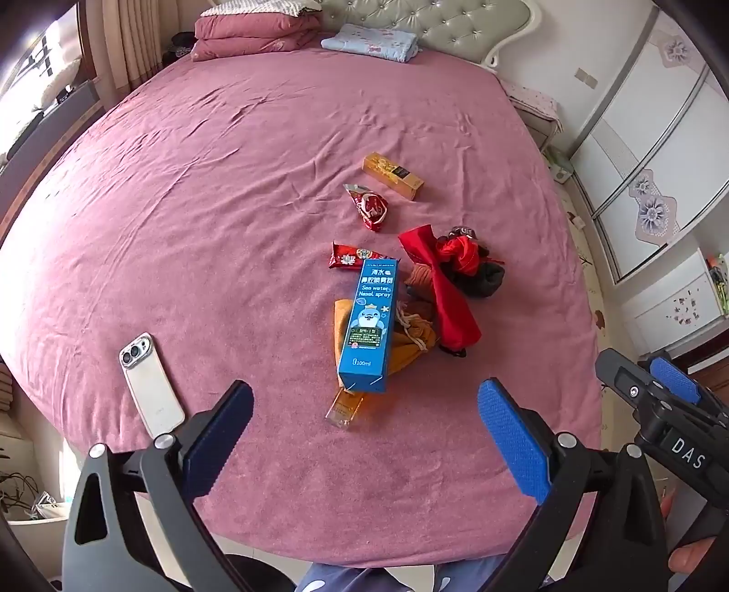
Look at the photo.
Please tell me whether the point at (243, 181) or the point at (330, 509) is farther from the camera.
point at (243, 181)

How far does the camera sit from the point at (409, 483), in cm?
31.0

Do you think the point at (195, 407) or the point at (538, 248) is closer to the camera?
point at (195, 407)

Tell me the distance between the camera and the point at (418, 181). (Unit: cm)
50.3

Quick check: how far is the point at (243, 181) from the point at (538, 248), in cm?
64.7

